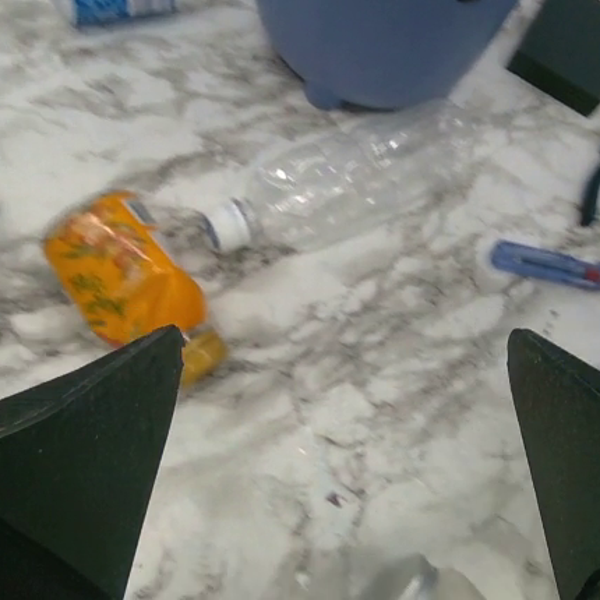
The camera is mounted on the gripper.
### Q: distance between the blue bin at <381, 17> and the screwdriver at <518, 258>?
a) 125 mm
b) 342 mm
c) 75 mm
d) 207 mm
d) 207 mm

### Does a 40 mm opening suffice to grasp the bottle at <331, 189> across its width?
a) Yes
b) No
b) No

